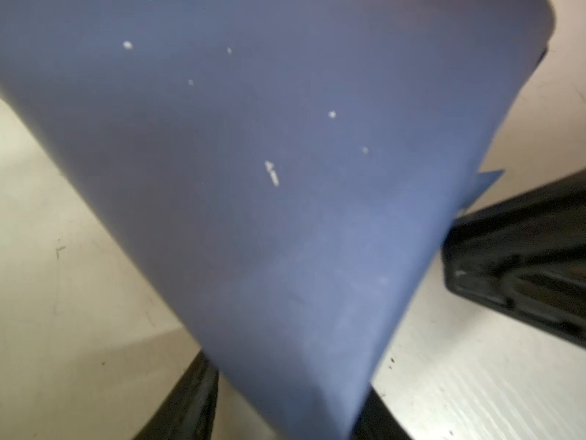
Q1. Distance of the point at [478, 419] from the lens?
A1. 10.8 cm

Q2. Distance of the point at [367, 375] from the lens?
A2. 10.1 cm

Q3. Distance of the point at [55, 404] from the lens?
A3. 8.7 cm

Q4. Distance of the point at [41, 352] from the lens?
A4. 9.2 cm

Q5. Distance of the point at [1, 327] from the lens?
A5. 9.3 cm

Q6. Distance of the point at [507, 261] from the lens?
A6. 7.0 cm

